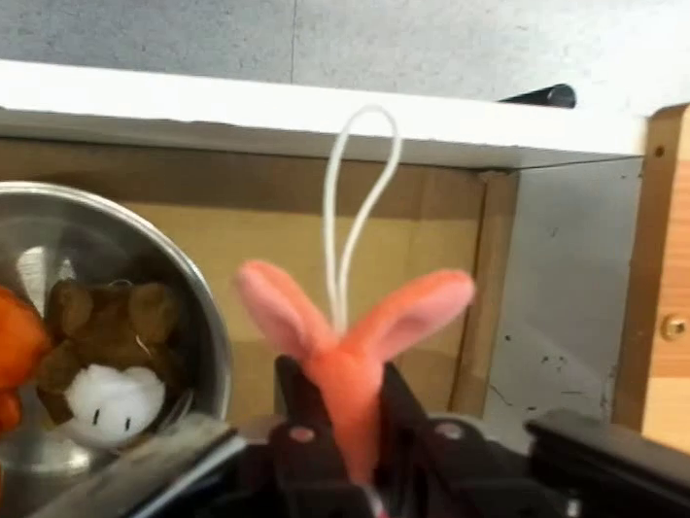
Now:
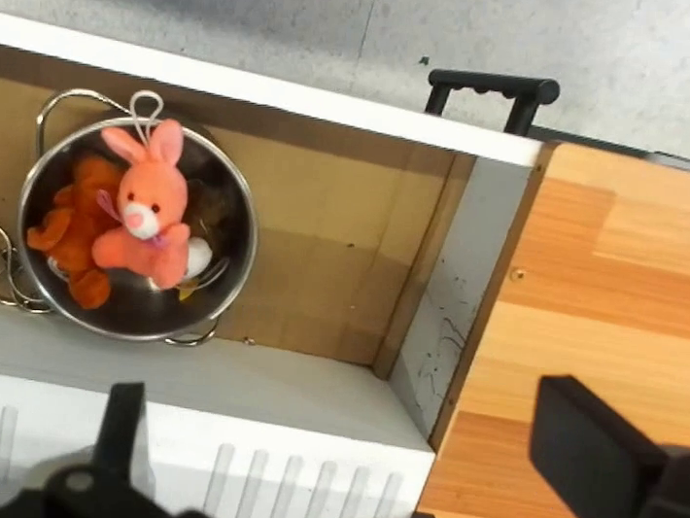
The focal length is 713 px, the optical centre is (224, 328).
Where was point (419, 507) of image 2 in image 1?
out of view
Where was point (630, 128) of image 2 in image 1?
hidden
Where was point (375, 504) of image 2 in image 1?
out of view
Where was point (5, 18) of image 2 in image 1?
out of view
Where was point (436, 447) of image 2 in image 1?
out of view
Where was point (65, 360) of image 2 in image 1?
out of view
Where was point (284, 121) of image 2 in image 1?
[232, 179]
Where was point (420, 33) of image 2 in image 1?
hidden
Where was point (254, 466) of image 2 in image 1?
out of view
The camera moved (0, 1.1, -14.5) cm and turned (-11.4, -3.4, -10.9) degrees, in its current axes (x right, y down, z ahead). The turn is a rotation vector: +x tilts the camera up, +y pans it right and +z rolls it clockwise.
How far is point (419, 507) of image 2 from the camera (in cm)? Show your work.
Same point in image 1: out of view, so can't triangulate
Depth ≈ 38.1 cm
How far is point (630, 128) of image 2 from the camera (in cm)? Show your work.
Same point in image 1: hidden, so can't triangulate
Depth ≈ 89.7 cm
